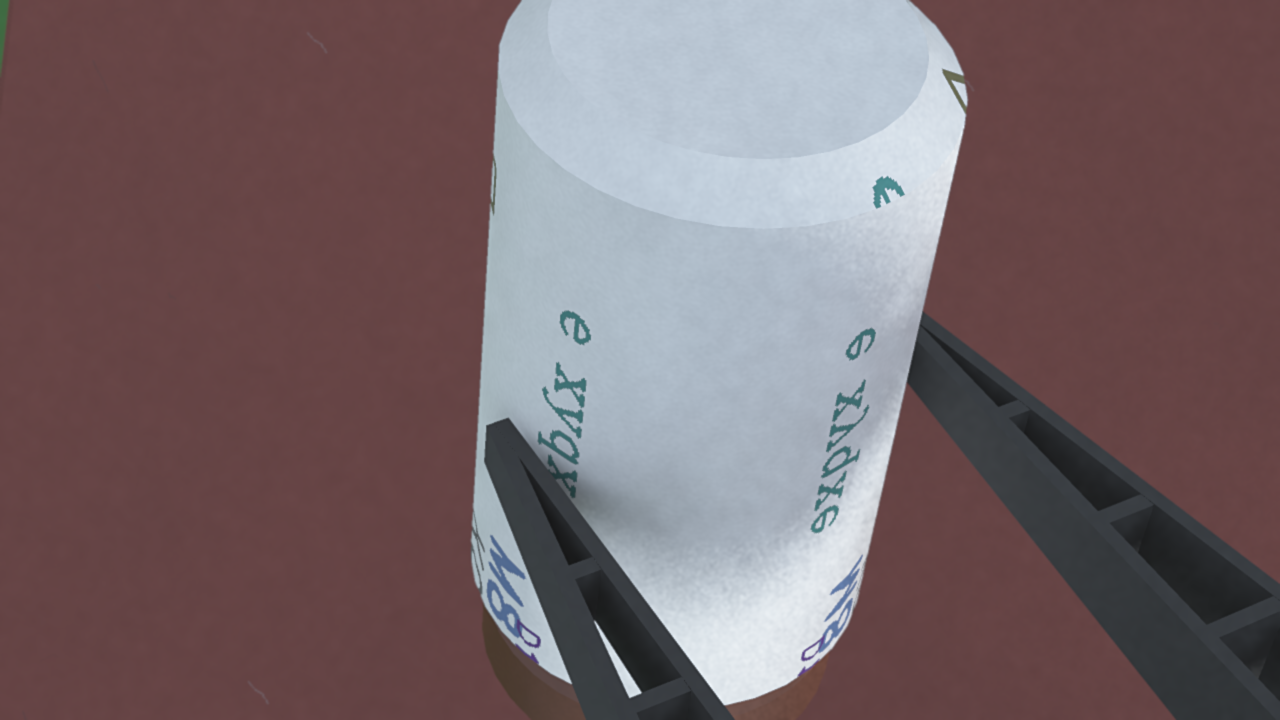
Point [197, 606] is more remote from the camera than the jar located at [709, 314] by 13 in.
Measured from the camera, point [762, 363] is 13 in away.
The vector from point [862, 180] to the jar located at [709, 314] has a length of 1 in.
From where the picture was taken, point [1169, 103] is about 26 in away.
